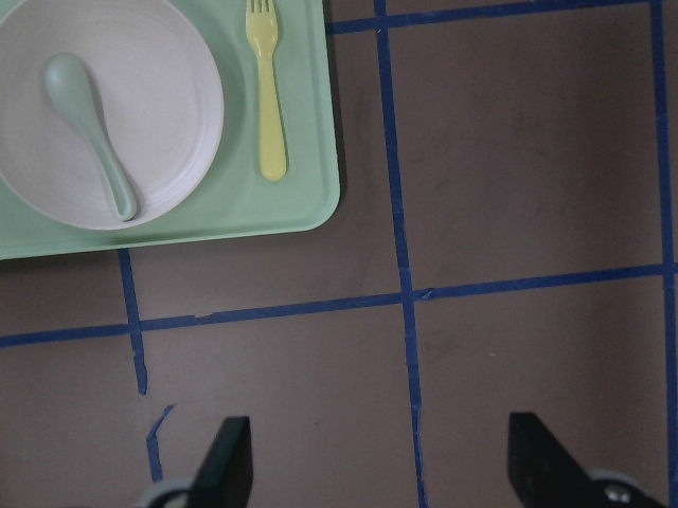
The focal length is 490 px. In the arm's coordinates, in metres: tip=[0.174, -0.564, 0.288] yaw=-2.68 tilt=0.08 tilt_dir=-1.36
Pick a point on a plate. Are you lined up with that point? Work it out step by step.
Plate: at (152, 68)
Going straight down, the gripper lands at: (351, 310)
Gap right in the picture ≈ -0.165 m
Gap up in the picture ≈ 0.215 m
Picture right, in the arm's axes = (cos(yaw), sin(yaw)) = (cos(-2.68), sin(-2.68)) = (-0.895, -0.445)
Picture up, in the arm's axes = (-sin(yaw), cos(yaw)) = (0.445, -0.895)
Move = gap right × picture right + gap up × picture up = -0.165 × (-0.895, -0.445) + 0.215 × (0.445, -0.895) = (0.243, -0.119) m
Target = tip + move = (0.174, -0.564) + (0.243, -0.119) = (0.417, -0.683) m
Distance to move = √(0.243² + (-0.119)²) = 0.271 m
Lined up (within 0.02 m)? 0.271 ≥ 0.02, so no
